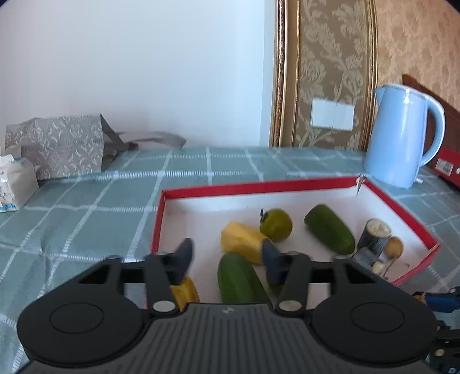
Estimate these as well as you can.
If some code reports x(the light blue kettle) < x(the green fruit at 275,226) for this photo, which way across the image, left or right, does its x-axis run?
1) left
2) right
1
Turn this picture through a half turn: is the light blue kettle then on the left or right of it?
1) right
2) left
2
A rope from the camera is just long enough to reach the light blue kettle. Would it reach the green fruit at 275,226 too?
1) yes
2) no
1
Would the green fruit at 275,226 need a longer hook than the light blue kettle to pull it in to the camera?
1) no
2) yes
1
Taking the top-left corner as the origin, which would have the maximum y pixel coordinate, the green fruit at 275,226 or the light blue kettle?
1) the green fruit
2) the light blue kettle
1
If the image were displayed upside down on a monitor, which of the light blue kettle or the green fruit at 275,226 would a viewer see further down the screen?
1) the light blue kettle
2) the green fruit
1
